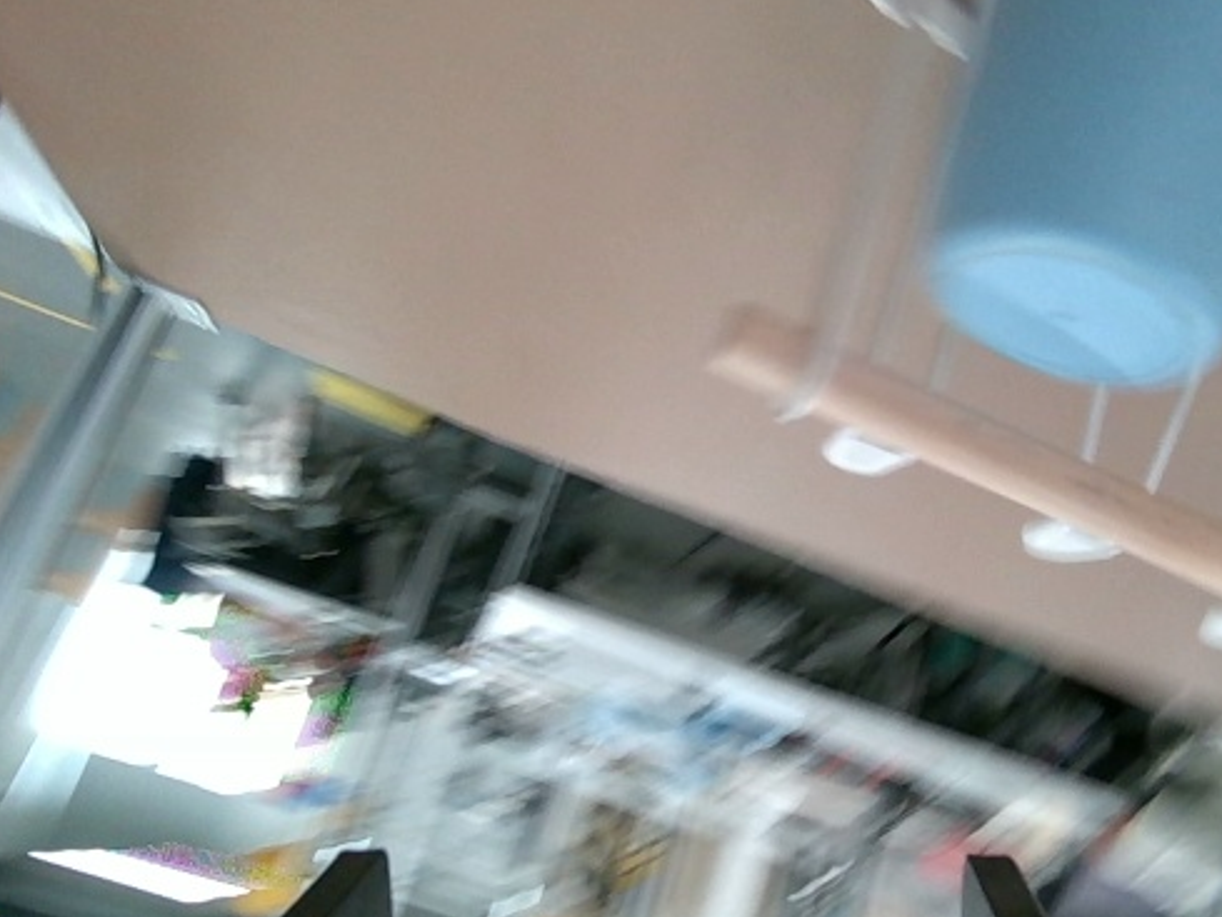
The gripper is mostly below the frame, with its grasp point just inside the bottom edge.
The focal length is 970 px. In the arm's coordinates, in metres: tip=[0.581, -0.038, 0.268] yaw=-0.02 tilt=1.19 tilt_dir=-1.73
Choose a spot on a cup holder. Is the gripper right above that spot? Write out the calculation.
Cup holder: at (1105, 498)
Going straight down, the gripper lands at: (836, 417)
Error right in the image: about 0.058 m
Error up in the image: about -0.014 m
Image right, in the arm's axes = (cos(yaw), sin(yaw)) = (cos(-0.02), sin(-0.02)) = (1.000, -0.020)
Image up, in the arm's axes = (-sin(yaw), cos(yaw)) = (0.020, 1.000)
Move = error right * image right + error up * image up = 0.058 * (1.000, -0.020) + (-0.014) * (0.020, 1.000) = (0.058, -0.015) m
Target = tip + move = (0.581, -0.038) + (0.058, -0.015) = (0.639, -0.053) m
Distance to move = sqrt(0.058^2 + (-0.015)^2) = 0.060 m
Lined up (within 0.02 m)? 0.060 >= 0.02, so no
